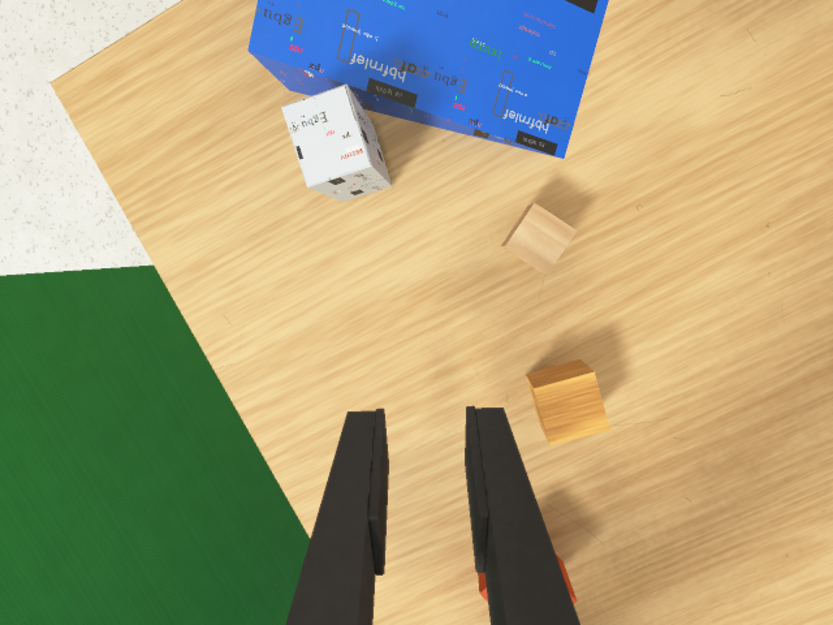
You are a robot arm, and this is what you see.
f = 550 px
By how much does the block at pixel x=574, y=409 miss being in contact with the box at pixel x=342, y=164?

138 mm

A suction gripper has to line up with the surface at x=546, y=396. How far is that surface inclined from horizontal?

0 degrees

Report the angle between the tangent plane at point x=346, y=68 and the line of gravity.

68 degrees

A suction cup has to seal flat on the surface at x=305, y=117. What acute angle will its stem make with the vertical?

0 degrees

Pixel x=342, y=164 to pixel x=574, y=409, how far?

177 mm

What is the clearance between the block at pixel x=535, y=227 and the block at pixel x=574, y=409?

57 mm

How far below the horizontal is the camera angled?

82 degrees

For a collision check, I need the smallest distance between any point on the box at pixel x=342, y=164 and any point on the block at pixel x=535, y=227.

73 mm

